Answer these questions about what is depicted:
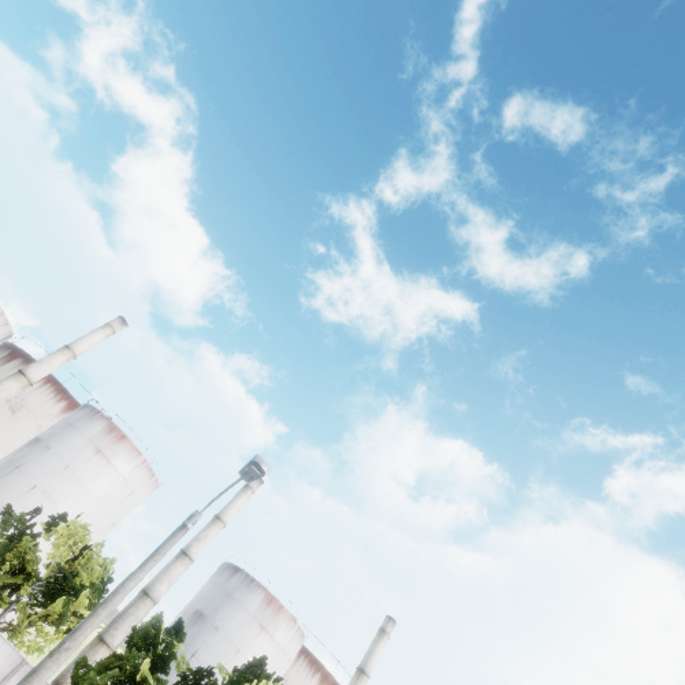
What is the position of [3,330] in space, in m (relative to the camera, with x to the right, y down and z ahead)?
(-38.54, -1.42, 49.90)

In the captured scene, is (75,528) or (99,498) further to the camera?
(99,498)

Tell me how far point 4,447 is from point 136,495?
40.3 meters

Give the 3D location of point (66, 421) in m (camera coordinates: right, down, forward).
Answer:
(-29.60, 8.46, 47.17)

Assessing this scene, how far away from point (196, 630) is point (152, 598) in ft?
19.4

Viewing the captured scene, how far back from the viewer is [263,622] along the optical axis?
46521mm

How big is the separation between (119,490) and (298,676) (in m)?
57.1

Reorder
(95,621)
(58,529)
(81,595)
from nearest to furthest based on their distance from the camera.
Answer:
(95,621) → (81,595) → (58,529)

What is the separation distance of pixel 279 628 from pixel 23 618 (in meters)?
35.6

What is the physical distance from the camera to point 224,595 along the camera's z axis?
157ft

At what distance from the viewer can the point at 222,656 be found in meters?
43.9

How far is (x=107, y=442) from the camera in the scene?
151 feet

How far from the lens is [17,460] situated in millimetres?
43364

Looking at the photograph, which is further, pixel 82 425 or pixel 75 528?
pixel 82 425

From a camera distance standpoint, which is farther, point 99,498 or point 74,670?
point 99,498

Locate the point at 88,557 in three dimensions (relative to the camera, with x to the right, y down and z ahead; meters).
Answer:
(-11.37, 9.57, 19.78)

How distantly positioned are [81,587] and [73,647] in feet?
43.5

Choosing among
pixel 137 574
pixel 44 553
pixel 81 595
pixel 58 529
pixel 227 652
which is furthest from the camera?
pixel 227 652

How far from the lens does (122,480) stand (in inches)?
1813

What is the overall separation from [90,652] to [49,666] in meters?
41.6

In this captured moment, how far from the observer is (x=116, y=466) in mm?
45737

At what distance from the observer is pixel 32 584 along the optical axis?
20.5 metres

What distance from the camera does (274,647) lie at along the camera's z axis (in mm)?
46401
